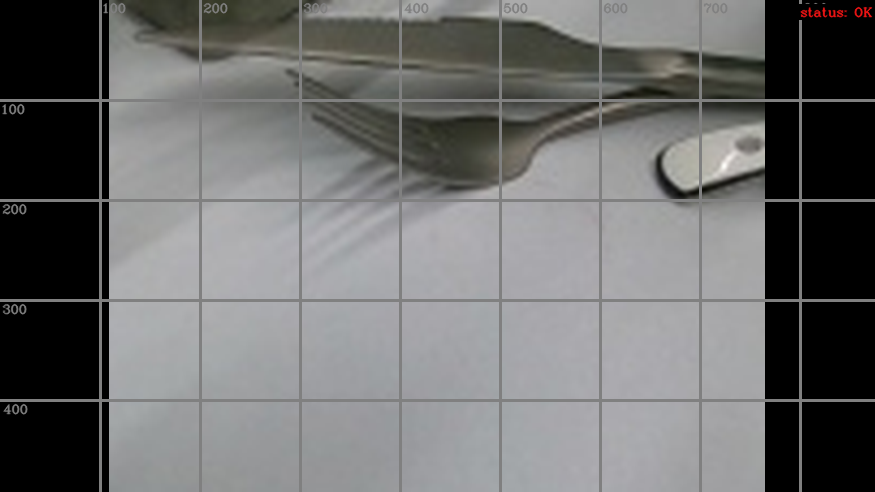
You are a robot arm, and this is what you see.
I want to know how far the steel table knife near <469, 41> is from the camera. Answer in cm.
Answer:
Approx. 22.7cm
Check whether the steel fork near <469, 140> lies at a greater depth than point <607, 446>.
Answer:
Yes
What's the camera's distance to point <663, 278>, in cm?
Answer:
Approx. 20.5cm
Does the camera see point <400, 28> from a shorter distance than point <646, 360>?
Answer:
No
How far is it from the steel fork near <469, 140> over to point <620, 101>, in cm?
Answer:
Approx. 4.2cm
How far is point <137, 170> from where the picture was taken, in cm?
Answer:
Approx. 21.2cm
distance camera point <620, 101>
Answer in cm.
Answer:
Approx. 23.8cm
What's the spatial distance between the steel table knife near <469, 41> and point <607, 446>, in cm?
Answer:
Approx. 10.4cm
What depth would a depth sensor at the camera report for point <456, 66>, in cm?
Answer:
Approx. 22.1cm
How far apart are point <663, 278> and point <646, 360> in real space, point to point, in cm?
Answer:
Approx. 2.4cm
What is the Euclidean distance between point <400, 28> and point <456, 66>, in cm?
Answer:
Approx. 1.7cm
